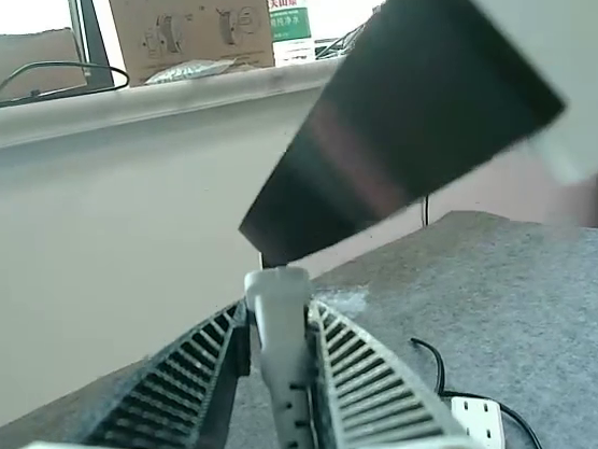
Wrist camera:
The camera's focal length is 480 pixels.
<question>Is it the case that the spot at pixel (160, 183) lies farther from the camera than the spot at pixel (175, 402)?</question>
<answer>Yes.</answer>
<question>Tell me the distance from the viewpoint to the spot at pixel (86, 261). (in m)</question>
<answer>0.413</answer>
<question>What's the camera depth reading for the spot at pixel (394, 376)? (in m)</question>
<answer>0.093</answer>
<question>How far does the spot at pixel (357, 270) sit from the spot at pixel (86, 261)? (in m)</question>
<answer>0.317</answer>
